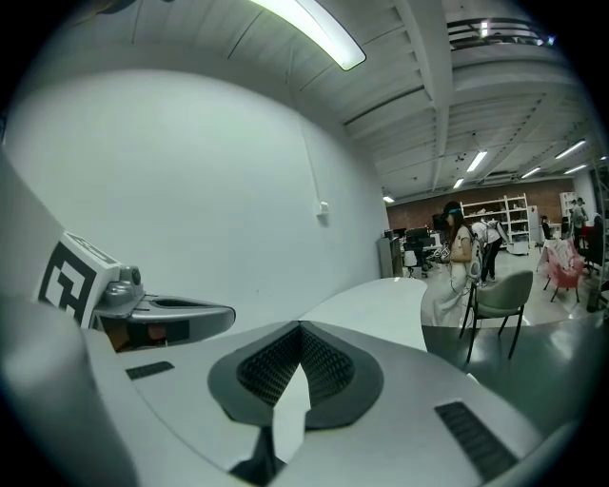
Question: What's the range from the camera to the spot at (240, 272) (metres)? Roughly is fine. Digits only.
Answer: 0.54

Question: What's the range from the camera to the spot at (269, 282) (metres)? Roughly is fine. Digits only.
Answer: 0.63

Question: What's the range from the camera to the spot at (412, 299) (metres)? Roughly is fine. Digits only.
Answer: 0.66

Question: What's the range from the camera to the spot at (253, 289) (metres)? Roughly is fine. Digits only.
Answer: 0.58

